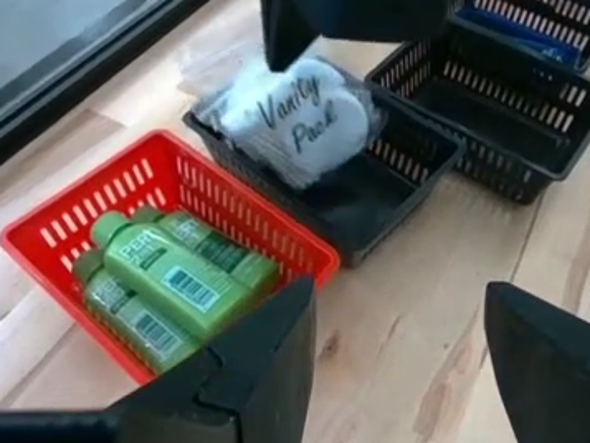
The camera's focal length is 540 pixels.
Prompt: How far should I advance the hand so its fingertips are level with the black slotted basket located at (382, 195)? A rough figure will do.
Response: 27 cm

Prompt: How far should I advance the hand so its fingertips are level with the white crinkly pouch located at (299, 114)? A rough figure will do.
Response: 25 cm

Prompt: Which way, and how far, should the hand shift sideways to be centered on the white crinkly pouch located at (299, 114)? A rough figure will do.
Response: Left: 5 cm

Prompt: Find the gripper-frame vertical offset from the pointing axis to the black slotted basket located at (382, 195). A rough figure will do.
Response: Down: 7 cm

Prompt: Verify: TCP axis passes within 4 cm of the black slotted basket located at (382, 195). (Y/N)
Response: N

